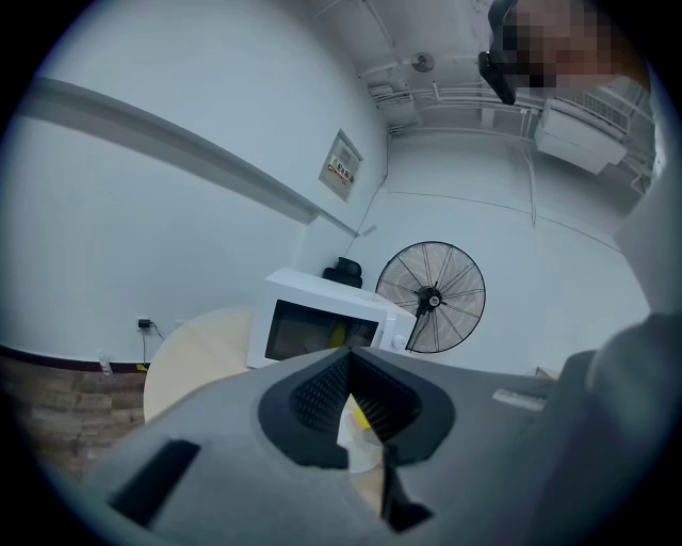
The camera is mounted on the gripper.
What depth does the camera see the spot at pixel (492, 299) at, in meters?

Approximately 1.130 m.

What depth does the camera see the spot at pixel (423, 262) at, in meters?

Approximately 1.056 m.

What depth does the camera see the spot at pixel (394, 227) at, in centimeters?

Approximately 172.9 cm.

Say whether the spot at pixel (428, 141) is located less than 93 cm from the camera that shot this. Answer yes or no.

No.

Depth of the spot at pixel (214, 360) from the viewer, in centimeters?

Approximately 32.1 cm.

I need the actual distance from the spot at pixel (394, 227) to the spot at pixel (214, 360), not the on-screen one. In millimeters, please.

Approximately 1823 mm.

